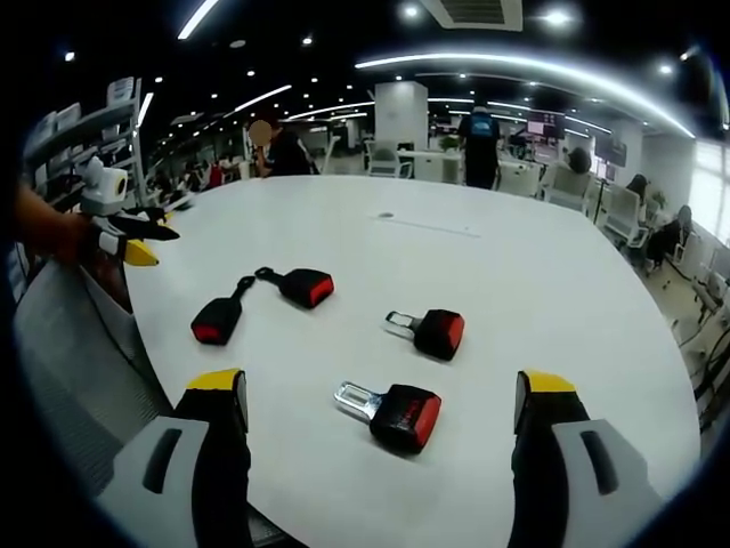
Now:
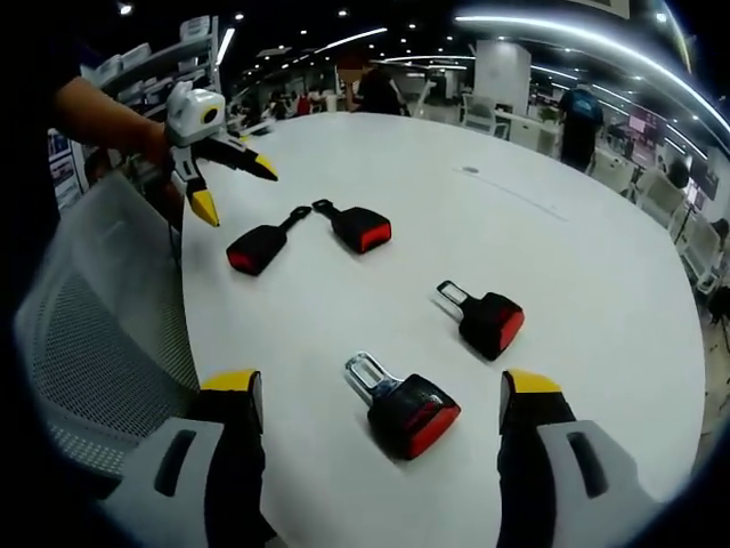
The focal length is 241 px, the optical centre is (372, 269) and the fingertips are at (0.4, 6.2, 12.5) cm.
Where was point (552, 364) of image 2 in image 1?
[507, 353]
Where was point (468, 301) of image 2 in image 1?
[414, 322]
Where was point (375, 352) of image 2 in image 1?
[353, 379]
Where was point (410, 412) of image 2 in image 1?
[402, 413]
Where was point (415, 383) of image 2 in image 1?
[397, 390]
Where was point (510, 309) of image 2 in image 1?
[450, 318]
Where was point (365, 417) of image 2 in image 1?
[367, 430]
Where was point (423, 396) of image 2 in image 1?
[408, 398]
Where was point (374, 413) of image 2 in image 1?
[374, 425]
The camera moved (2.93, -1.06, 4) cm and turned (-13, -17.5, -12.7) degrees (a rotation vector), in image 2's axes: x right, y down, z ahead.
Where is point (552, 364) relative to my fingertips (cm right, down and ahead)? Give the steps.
Match in image 1: (507, 353)
Lens distortion: too large to triangulate
Estimated depth ≈ 16.2 cm
Right of the camera ≈ 16.5 cm
Down from the camera ≈ 8.8 cm
From the fingertips = (right, down, depth) − fingertips = (16.5, 8.8, 16.2) − (0.4, 6.2, 12.5) = (16.1, 2.6, 3.7) cm
Is that point where the fingertips would close? no
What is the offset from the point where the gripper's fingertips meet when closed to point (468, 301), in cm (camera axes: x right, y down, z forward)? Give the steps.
Match in image 1: (414, 322)
Lens distortion: too large to triangulate
Estimated depth ≈ 20.4 cm
Right of the camera ≈ 8.6 cm
Down from the camera ≈ 3.0 cm
From the fingertips = (right, down, depth) − fingertips = (8.6, 3.0, 20.4) − (0.4, 6.2, 12.5) = (8.2, -3.2, 7.9) cm
Is that point where the fingertips would close? no
